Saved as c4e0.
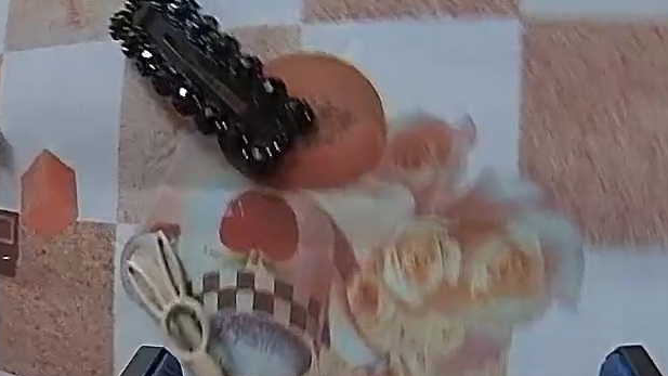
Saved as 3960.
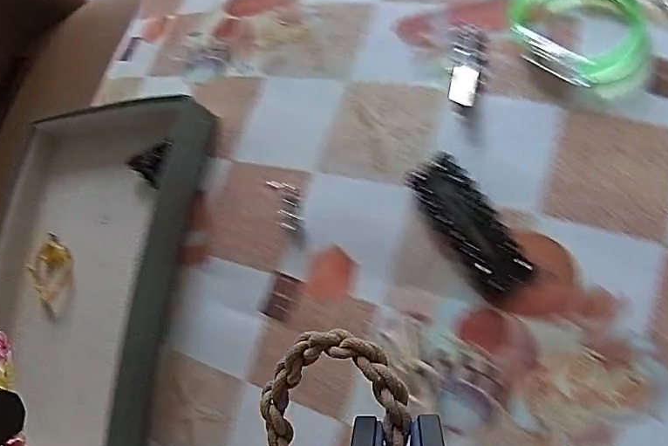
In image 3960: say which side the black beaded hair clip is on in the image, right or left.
right
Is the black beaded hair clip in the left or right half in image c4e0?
left
